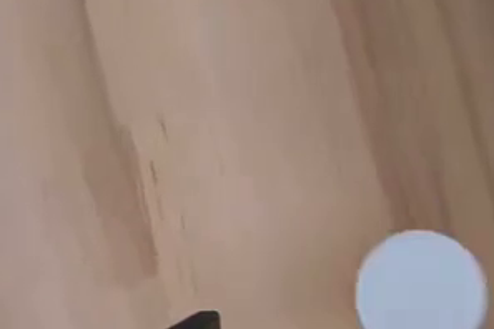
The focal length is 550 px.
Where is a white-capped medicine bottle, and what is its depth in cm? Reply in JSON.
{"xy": [421, 296], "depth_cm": 18.2}
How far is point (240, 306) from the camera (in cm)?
25.2
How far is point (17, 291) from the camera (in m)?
0.254
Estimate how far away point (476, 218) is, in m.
0.252
